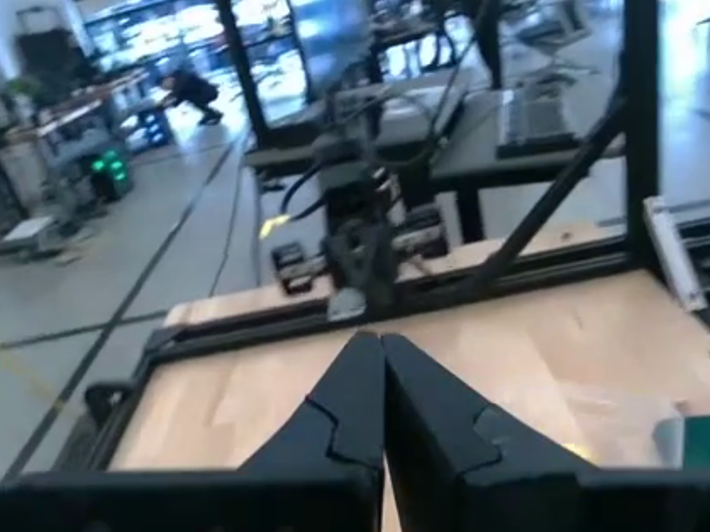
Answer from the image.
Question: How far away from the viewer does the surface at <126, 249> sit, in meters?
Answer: About 3.87 m from the camera.

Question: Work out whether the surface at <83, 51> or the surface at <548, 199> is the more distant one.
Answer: That would be the surface at <83, 51>.

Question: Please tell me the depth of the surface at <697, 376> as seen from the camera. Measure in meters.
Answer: 0.58 m from the camera.

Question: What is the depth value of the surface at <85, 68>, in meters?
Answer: Approximately 4.94 m.

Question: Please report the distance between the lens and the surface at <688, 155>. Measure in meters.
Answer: Roughly 3.08 m.

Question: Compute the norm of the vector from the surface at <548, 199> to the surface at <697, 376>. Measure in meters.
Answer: Roughly 0.28 m in a straight line.

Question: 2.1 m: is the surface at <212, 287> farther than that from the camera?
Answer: Yes.

